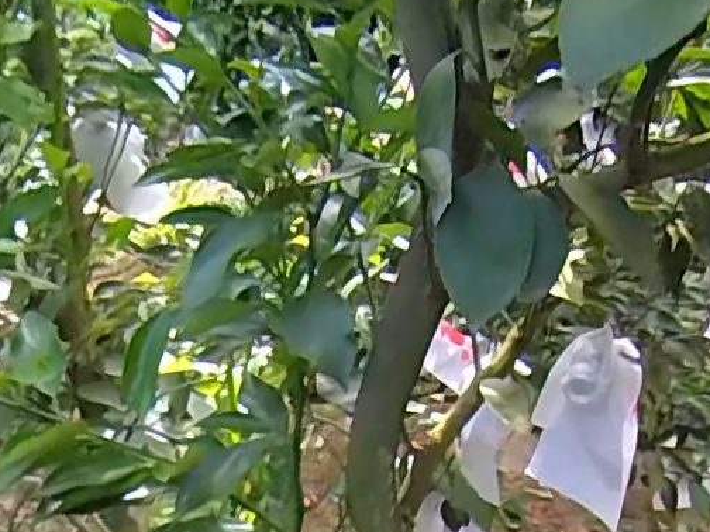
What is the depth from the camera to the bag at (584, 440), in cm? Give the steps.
Edge pixels: (609, 327), (571, 501)
Physical size across the line of sight: about 16.3 cm
Size in pixels = sqrt((609 - 571)^2 + (501 - 327)^2) = 178 px
Focal length: about 820 px
Distance = focal length * physical size / size in pixels = 820 * 16.3 / 178 = 75.1 cm
